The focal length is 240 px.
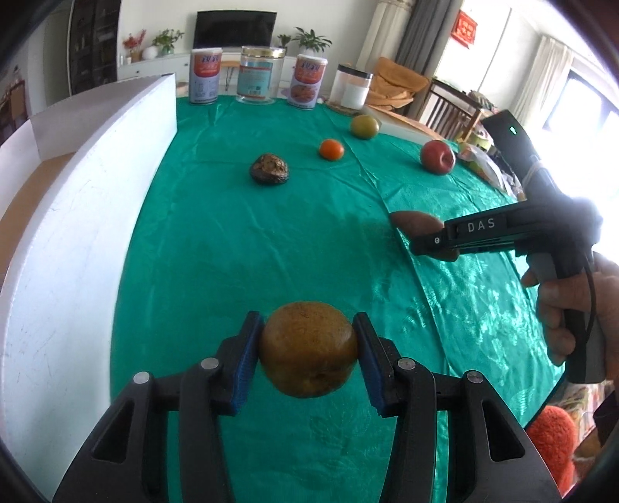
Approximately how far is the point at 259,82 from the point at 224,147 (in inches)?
8.42

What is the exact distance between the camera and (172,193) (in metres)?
0.217

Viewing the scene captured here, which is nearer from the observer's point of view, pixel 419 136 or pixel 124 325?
pixel 124 325

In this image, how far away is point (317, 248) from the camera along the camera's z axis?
21.4 centimetres

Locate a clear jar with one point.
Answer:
(262, 74)

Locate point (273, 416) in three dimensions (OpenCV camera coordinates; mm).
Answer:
(-20, 99, 124)

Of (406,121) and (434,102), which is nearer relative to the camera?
(406,121)

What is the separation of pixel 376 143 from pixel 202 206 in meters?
0.343

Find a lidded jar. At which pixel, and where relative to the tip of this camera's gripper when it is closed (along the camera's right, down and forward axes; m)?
[352,90], offset (0.103, -0.404, 0.301)

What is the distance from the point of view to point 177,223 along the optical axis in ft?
0.641

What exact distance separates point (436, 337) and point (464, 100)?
2.322 m

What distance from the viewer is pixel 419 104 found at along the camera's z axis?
1906mm

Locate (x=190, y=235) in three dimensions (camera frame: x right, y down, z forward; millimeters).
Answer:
(-101, -18, 191)

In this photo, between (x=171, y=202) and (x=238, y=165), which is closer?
(x=171, y=202)

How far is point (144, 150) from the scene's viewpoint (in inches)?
7.25

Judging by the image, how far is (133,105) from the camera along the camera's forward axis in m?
0.135

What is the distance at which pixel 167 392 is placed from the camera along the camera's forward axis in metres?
0.062

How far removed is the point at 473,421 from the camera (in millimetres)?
43

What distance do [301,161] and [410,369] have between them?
28.5 cm
